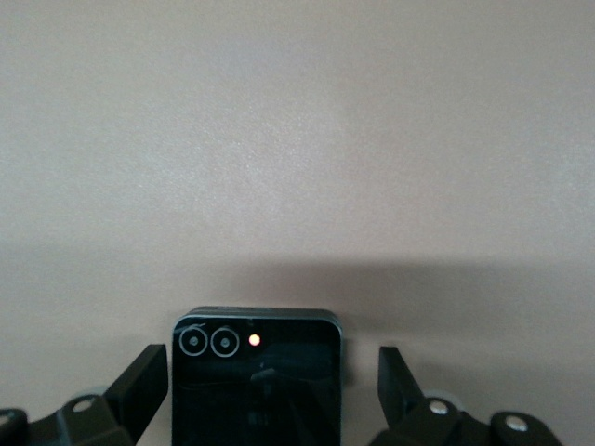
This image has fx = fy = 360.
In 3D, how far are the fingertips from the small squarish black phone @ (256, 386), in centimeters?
Estimated at 2.0 centimeters.
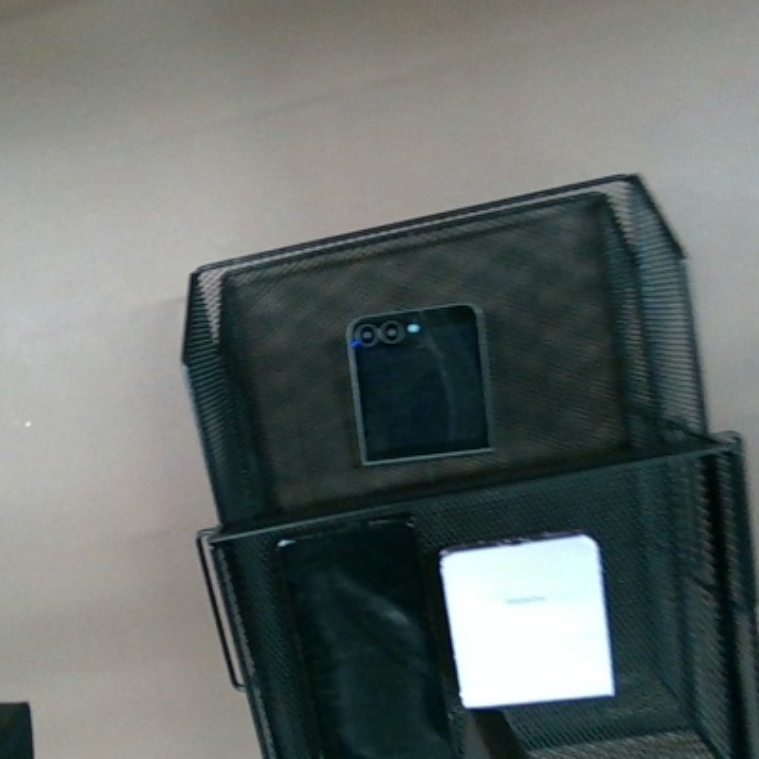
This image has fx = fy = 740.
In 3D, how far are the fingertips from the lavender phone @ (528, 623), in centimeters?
Estimated at 23.1 centimeters.
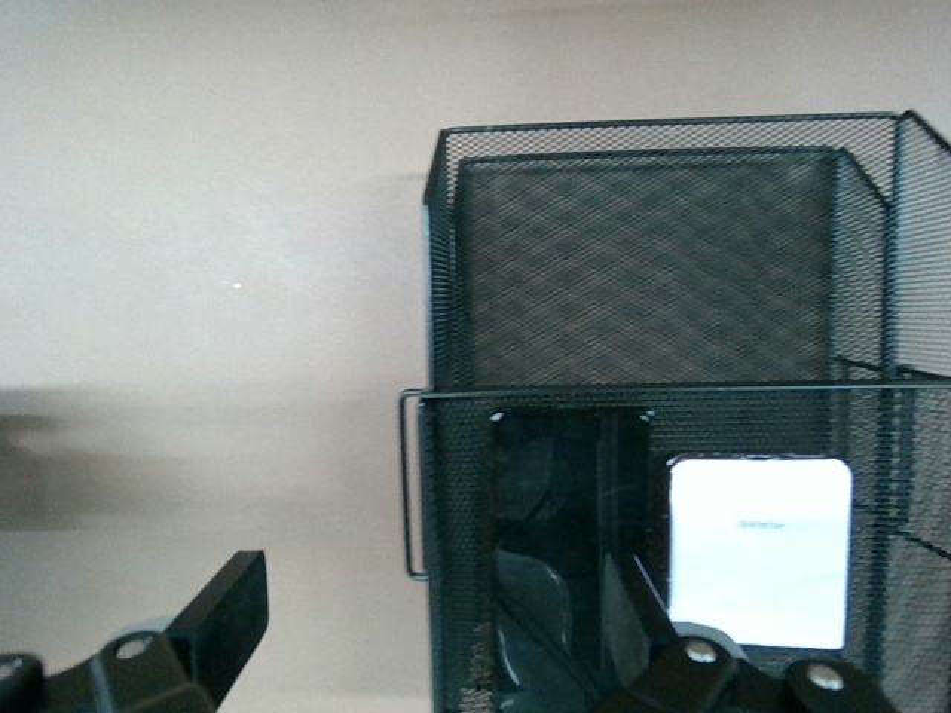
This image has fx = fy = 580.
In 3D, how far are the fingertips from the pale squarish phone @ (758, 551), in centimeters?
Estimated at 15.9 centimeters.
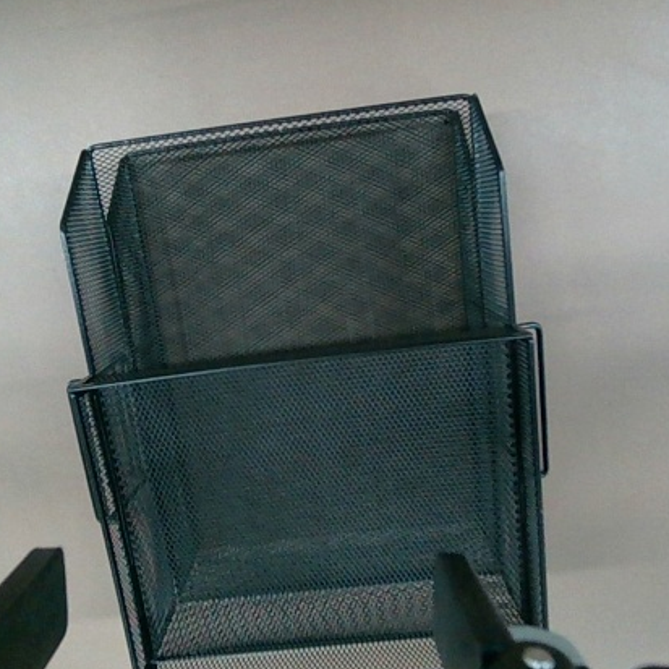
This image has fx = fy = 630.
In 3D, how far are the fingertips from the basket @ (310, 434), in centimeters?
Estimated at 31.9 centimeters.
